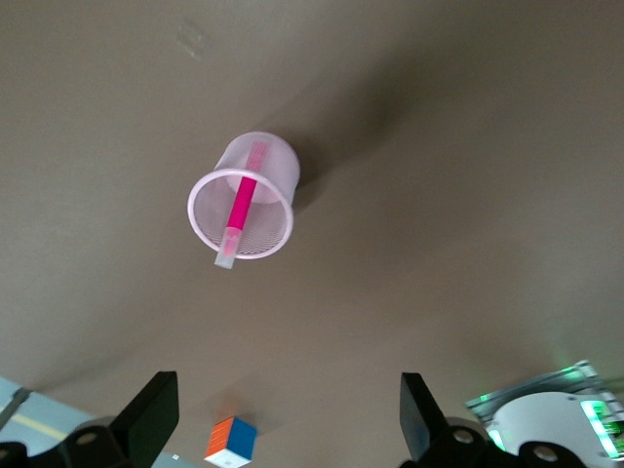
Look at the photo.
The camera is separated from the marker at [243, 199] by 340 millimeters.
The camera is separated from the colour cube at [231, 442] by 654 millimeters.
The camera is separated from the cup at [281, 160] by 340 millimeters.
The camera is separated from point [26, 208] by 441 millimeters.
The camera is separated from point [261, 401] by 650 millimeters.
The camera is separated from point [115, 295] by 519 millimeters.
